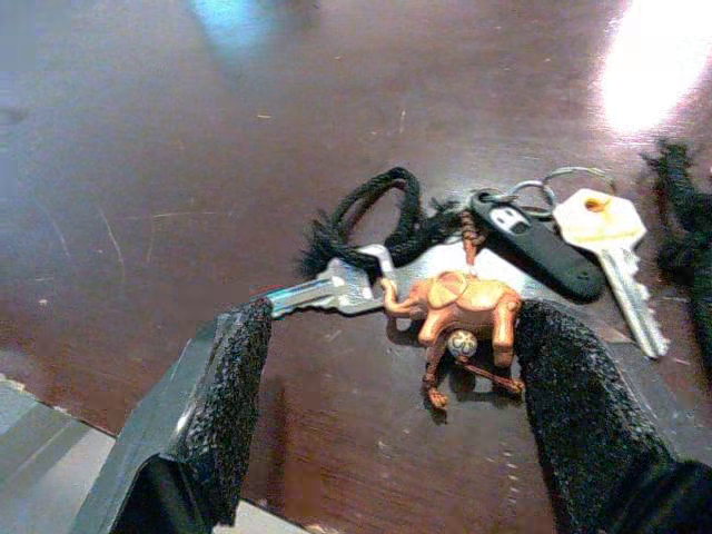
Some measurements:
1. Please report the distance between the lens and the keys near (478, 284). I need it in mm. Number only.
110
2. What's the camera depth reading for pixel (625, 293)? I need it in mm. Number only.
111
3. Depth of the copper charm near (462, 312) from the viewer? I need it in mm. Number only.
108
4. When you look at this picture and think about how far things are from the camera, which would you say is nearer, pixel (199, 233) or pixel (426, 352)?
pixel (426, 352)
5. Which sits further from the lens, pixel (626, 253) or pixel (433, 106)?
pixel (433, 106)
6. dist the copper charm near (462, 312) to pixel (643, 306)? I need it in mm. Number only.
43
